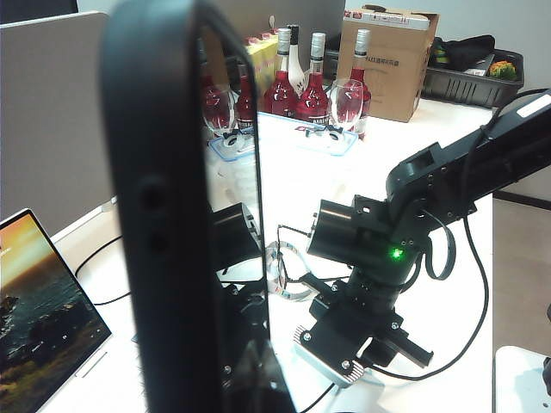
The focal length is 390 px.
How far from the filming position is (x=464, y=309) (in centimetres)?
59.8

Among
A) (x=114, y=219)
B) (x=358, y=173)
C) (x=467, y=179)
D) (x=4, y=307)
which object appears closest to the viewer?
(x=467, y=179)

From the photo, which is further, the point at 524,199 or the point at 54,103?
the point at 524,199

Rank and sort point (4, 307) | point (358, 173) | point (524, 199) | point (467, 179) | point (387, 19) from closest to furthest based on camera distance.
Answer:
point (467, 179) → point (4, 307) → point (358, 173) → point (387, 19) → point (524, 199)

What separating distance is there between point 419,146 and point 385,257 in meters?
0.796

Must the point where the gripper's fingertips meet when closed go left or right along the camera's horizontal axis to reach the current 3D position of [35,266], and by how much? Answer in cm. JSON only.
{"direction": "left", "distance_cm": 27.2}

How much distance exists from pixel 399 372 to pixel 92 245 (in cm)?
53.5

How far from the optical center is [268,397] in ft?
0.263

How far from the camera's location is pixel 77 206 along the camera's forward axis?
27.44 inches

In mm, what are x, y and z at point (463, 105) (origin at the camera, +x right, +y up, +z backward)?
(650, 368, -1412)

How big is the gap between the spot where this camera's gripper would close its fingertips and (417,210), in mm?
297

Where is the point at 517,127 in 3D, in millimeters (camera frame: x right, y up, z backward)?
(196, 66, -327)

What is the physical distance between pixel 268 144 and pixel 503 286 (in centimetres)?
137.7

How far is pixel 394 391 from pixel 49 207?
58.7cm

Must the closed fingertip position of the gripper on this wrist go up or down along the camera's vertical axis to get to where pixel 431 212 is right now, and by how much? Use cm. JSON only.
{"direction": "up", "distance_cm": 3.3}

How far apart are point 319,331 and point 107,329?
0.298 m

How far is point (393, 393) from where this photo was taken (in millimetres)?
479

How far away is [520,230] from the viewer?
6.609 feet

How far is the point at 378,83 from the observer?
1201 millimetres

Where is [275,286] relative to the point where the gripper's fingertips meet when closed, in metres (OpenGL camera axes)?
(-0.003, -0.086, -0.512)

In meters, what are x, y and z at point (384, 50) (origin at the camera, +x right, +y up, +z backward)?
(0.296, 0.459, -1.145)

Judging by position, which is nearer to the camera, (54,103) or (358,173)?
(54,103)

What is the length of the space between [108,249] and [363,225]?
48.6 cm

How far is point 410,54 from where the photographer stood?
1127 mm

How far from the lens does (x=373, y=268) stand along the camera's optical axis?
1.289 ft

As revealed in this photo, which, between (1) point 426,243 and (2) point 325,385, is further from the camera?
(2) point 325,385

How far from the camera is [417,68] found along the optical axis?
1142 mm
